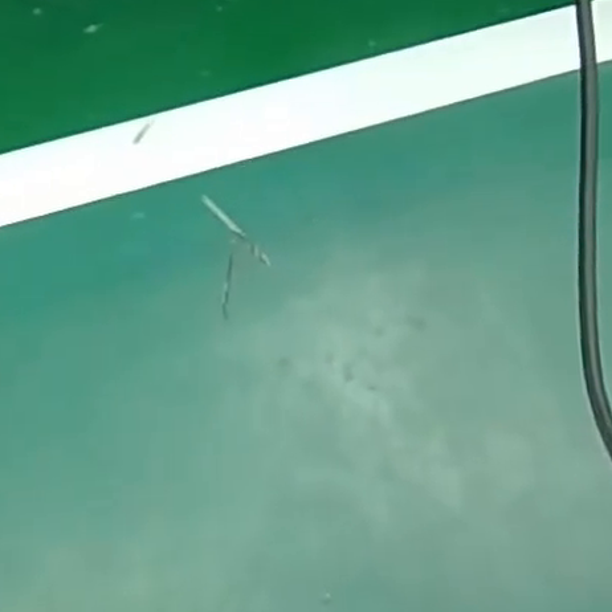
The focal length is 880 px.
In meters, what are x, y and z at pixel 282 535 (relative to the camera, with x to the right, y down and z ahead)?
(-0.010, 0.094, 0.394)

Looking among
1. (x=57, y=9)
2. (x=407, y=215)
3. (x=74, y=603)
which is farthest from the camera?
(x=57, y=9)

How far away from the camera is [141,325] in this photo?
1.356ft

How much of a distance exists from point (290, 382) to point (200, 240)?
0.081 metres

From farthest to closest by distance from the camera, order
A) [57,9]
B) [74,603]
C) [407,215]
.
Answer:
[57,9] → [407,215] → [74,603]

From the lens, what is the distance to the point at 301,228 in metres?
0.430

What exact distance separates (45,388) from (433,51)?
258 mm

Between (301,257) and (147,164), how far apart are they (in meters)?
0.090

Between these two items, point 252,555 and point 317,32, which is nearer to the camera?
point 252,555

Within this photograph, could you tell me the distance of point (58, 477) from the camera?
1.297ft

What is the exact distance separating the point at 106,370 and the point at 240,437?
0.067m

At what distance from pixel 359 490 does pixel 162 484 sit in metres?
0.084

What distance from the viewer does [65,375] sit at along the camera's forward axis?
405 mm

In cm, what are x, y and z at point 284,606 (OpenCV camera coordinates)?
(-0.9, 11.9, 38.8)

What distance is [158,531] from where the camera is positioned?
393mm

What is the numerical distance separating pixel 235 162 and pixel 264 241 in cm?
4.4

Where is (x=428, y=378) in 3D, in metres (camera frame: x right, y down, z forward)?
(0.054, 0.030, 0.406)

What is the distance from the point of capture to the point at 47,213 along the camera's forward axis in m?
0.420

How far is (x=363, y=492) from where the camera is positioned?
0.398 m

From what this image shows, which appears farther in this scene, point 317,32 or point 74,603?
point 317,32

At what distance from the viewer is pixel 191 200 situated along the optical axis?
1.414 ft

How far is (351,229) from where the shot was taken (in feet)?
1.407

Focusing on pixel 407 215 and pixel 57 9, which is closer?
pixel 407 215
